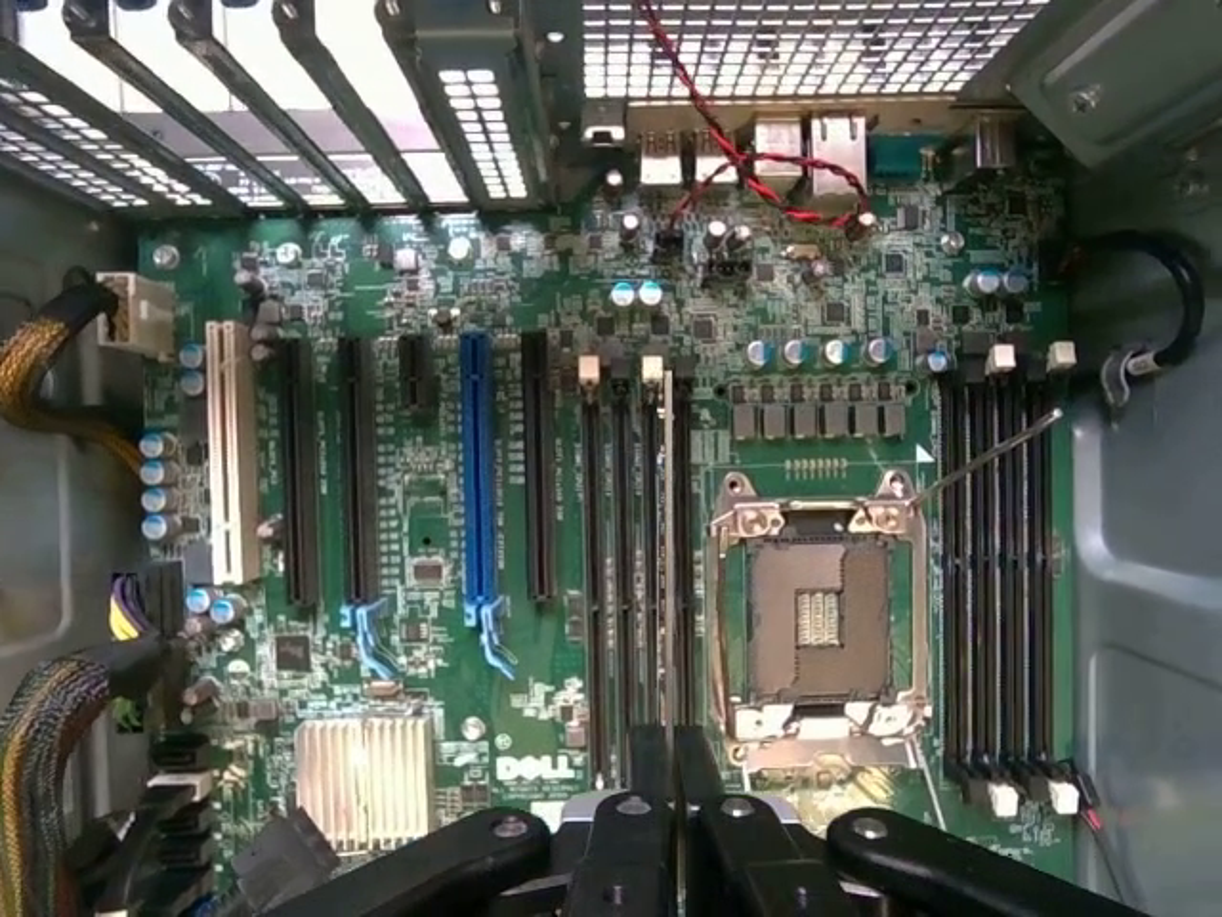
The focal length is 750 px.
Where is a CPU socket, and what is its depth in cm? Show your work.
Pixel: (821, 623)
Edges: (815, 500), (819, 756)
Size in the image = √((819 - 815)² + (756 - 500)²) = 256 px
Actual size ≈ 8.7 cm
Depth = focal length · actual size / size in the image = 750 · 8.7 / 256 = 25.5 cm
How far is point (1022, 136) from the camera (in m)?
0.249
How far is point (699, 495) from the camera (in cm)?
26.1
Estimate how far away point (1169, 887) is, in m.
0.224
